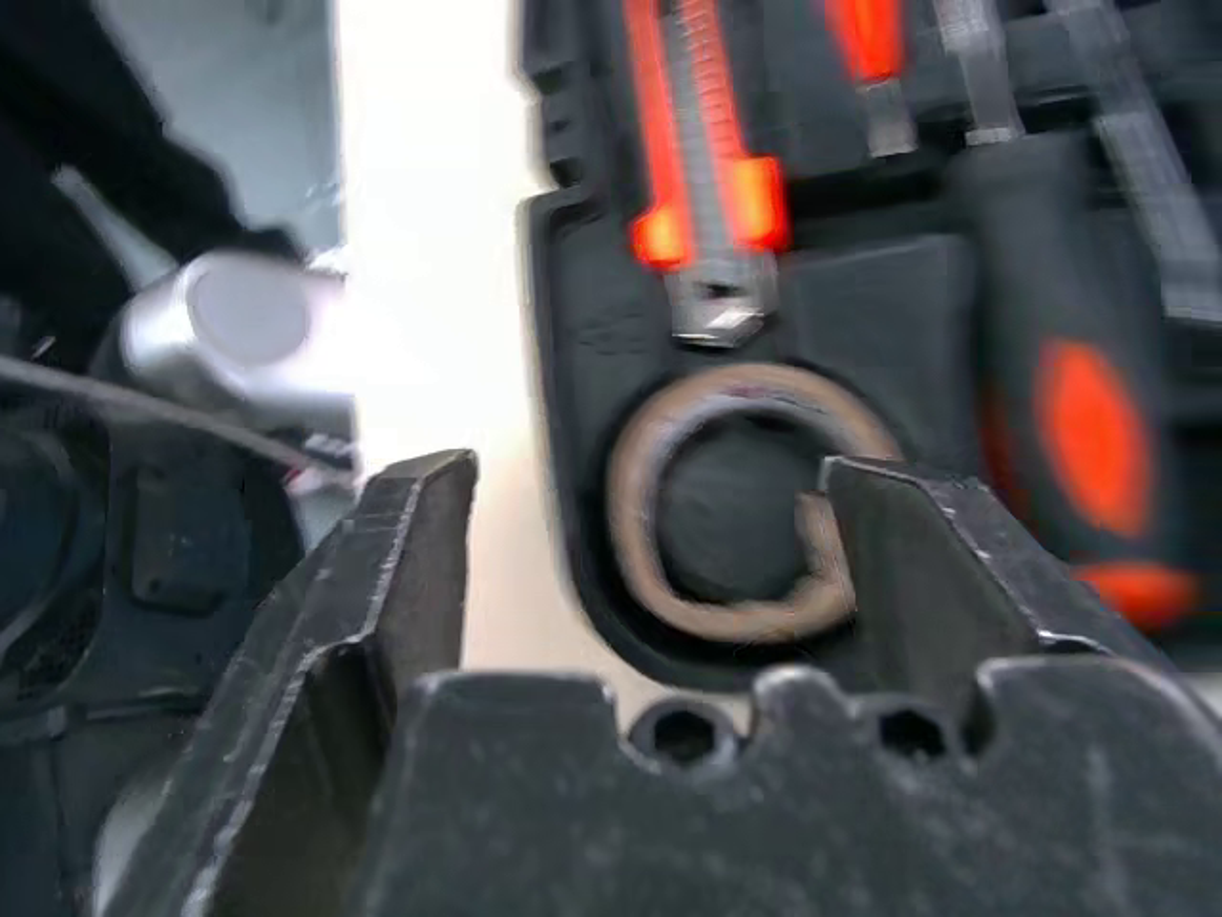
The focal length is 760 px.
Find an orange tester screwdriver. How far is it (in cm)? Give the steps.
Location: (715, 224)
Endpoints: (649, 174), (779, 170)
Size in the image = √((779 - 649)² + (174 - 170)²) = 130 px
Physical size ≈ 2.8 cm
Depth = focal length × physical size / size in the image = 760 × 2.8 / 130 = 16.4 cm
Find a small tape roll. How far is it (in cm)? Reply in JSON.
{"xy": [766, 390], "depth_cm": 13.8}
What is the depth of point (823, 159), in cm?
16.0
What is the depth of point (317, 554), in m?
0.071
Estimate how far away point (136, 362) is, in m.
0.353
